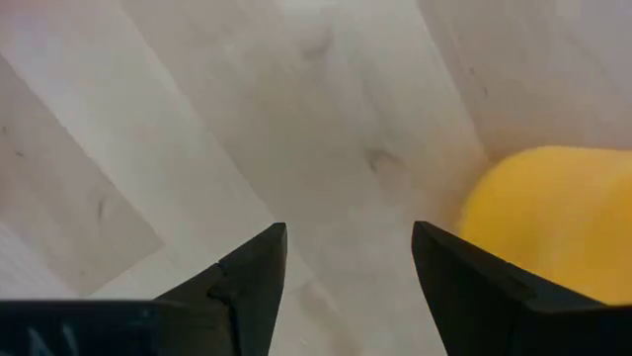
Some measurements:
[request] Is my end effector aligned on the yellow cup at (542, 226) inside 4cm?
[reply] no
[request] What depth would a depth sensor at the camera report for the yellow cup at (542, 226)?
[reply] 11.2cm
